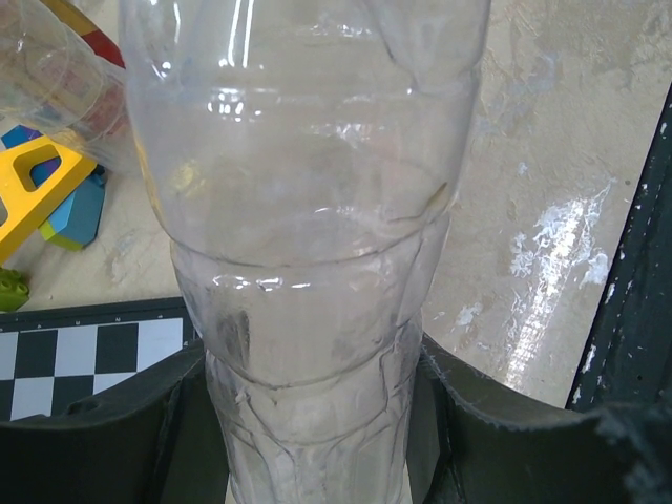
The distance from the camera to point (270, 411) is 78 mm.
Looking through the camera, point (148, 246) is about 331 mm away.
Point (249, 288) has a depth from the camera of 63 mm.
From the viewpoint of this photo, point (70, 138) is 259 mm away.
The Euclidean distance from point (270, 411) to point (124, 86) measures 272 mm.
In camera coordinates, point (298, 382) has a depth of 73 mm.
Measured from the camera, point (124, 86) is 270 mm away.
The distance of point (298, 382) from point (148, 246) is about 300 mm.
